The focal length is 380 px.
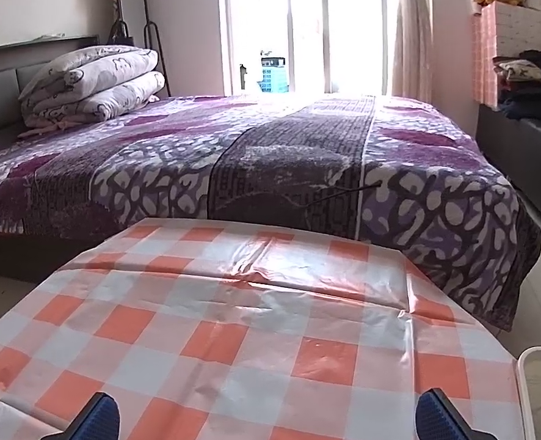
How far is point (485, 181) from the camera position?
552 millimetres

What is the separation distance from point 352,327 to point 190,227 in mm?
335

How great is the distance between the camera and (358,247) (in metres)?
0.536

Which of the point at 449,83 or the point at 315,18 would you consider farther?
the point at 315,18

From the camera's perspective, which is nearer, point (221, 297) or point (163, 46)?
point (221, 297)

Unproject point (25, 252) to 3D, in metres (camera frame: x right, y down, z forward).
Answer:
(-0.679, 0.058, 0.889)

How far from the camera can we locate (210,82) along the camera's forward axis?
2647 millimetres

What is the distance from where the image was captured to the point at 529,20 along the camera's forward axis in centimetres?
144.5

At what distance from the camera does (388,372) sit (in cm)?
30.8

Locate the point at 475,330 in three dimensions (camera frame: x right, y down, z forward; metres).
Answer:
(0.229, 0.114, 0.361)

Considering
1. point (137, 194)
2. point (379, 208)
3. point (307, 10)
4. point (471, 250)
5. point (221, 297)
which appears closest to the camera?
point (221, 297)

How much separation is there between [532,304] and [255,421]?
87.0cm

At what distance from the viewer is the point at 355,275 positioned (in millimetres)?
454

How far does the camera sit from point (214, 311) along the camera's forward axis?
1.304 ft

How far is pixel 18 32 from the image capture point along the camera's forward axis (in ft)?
5.208

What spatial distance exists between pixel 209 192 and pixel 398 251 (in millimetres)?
332

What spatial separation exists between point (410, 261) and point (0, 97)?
1970 millimetres
